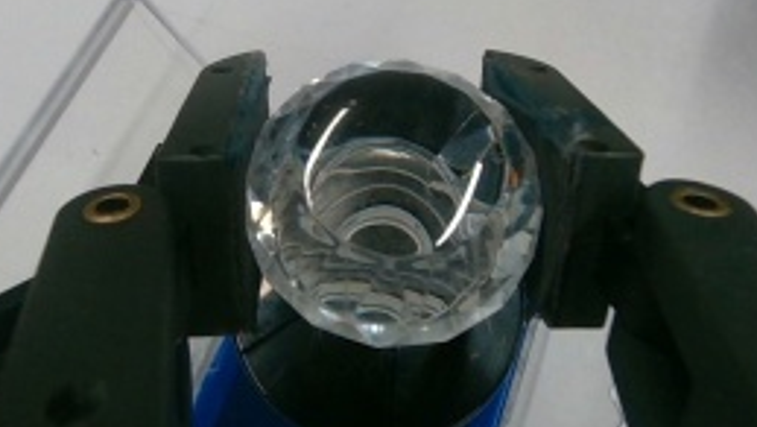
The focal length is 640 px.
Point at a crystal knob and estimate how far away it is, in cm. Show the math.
Location: (390, 174)
Endpoints: (394, 62), (394, 343)
Size in the image = 343 - 62 = 281 px
Real size ≈ 4.2 cm
Depth = focal length × real size / size in the image = 640 × 4.2 / 281 = 9.6 cm
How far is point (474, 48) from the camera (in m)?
0.24
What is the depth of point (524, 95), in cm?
9.9
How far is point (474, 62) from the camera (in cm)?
24.2
